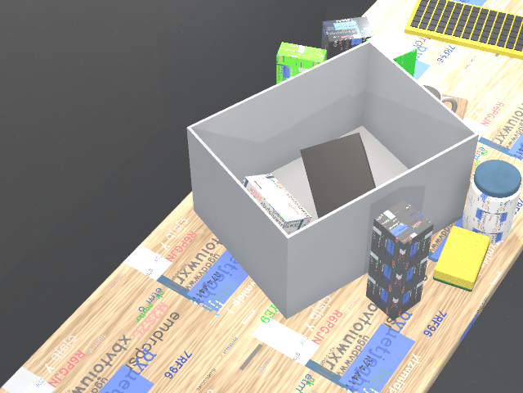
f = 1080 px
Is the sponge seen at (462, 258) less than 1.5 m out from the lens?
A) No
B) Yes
A
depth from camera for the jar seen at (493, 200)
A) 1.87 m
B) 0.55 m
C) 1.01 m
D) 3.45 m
A
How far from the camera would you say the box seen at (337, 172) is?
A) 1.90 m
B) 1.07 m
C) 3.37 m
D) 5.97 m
A
